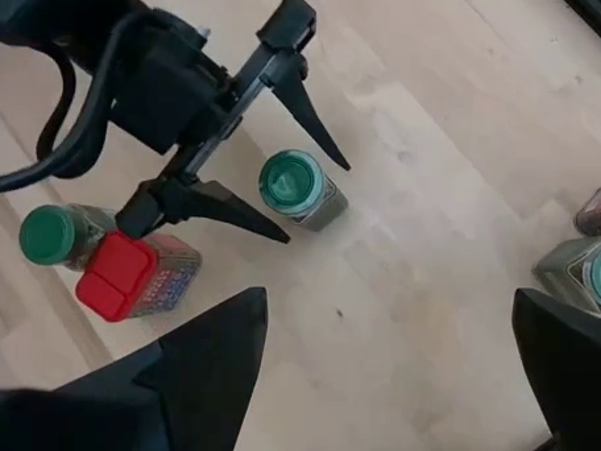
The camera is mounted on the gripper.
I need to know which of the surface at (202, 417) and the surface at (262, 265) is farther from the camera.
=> It's the surface at (262, 265).
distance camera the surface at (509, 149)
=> Maybe 35.7 centimetres.
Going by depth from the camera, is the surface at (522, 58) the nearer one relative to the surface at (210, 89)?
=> no
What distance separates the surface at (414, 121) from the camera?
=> It's 37.9 centimetres away.
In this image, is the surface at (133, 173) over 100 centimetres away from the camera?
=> no
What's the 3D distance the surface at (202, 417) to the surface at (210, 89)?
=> Roughly 18.1 centimetres in a straight line.
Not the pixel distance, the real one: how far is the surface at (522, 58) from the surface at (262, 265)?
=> 29.9 centimetres or so.
